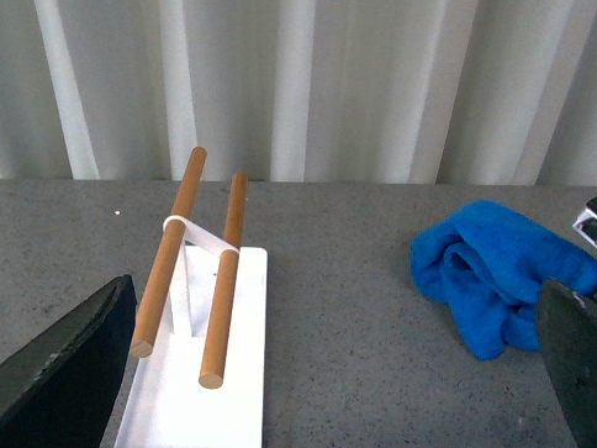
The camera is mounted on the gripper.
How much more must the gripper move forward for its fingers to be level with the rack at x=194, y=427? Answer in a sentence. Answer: That'd be 16 cm.
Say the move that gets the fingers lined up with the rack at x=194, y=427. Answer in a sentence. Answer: The offset is 8 cm left and 28 cm down.
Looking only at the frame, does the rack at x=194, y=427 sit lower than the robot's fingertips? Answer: Yes.
